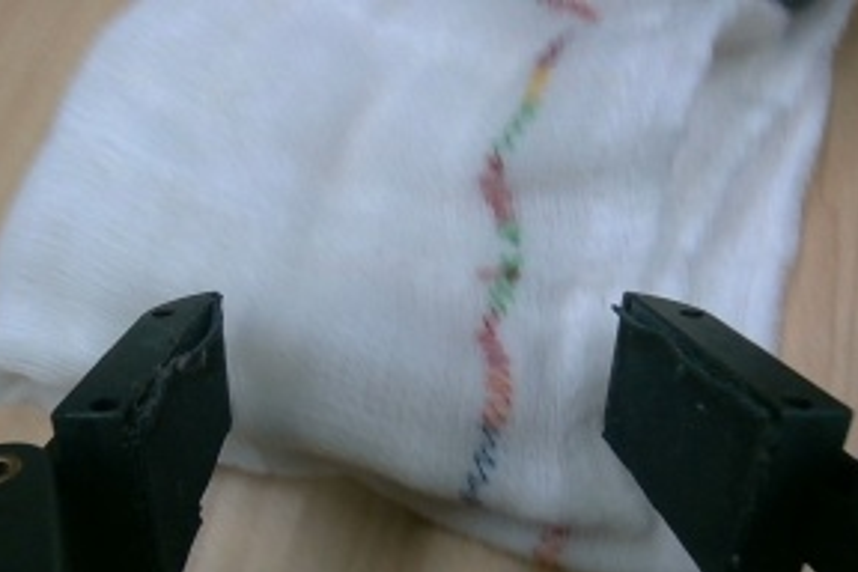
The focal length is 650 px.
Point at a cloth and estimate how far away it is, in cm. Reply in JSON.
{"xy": [415, 171], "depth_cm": 12.7}
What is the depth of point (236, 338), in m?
0.112
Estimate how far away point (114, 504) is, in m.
0.072
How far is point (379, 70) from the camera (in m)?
0.138
